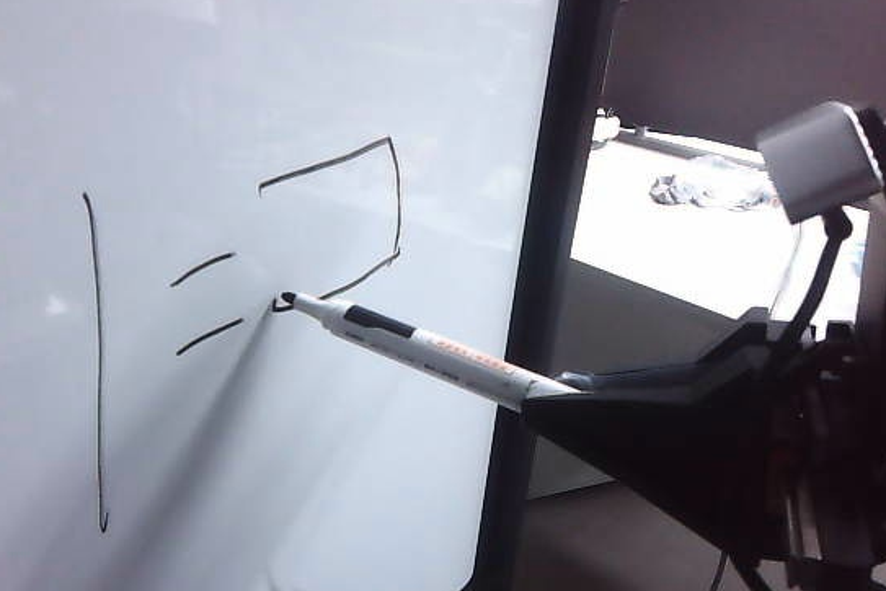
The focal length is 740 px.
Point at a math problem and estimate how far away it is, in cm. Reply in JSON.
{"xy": [100, 361], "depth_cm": 25.0}
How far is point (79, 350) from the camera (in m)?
0.243
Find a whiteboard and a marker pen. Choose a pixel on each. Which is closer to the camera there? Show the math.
Whiteboard: at (8, 115), depth ≈ 20.1 cm
Marker pen: at (431, 351), depth ≈ 27.5 cm
Comparison: 20.1 < 27.5
Answer: whiteboard
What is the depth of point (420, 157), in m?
0.343
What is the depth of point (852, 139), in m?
0.191
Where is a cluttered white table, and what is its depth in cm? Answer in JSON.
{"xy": [692, 196], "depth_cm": 117.1}
